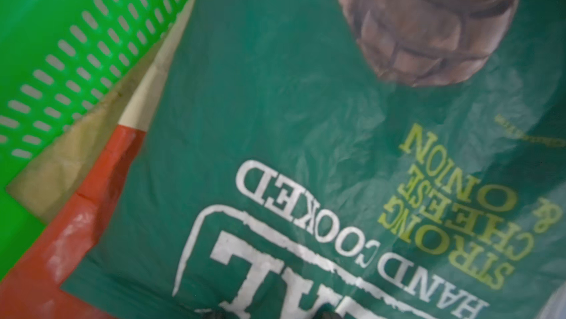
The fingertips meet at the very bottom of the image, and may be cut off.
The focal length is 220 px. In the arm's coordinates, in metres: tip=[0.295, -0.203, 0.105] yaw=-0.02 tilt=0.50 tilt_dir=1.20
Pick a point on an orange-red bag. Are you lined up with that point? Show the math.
Orange-red bag: at (39, 309)
Going straight down, the gripper lands at: (263, 317)
Error right in the picture ≈ -0.085 m
Error up in the picture ≈ 0.009 m
Picture right, in the arm's axes = (cos(yaw), sin(yaw)) = (cos(-0.02), sin(-0.02)) = (1.000, -0.020)
Picture up, in the arm's axes = (-sin(yaw), cos(yaw)) = (0.020, 1.000)
Move = error right × picture right + error up × picture up = -0.085 × (1.000, -0.020) + 0.009 × (0.020, 1.000) = (-0.085, 0.011) m
Goal = tip + move = (0.295, -0.203) + (-0.085, 0.011) = (0.210, -0.192) m
Distance to move = √((-0.085)² + 0.011²) = 0.086 m
Lined up (within 0.02 m)? 0.086 ≥ 0.02, so no
